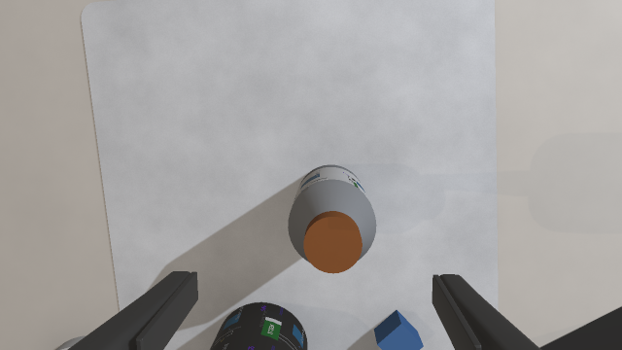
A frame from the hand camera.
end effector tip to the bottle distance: 0.09 m
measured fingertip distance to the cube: 0.23 m
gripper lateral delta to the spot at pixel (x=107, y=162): Left by 0.17 m
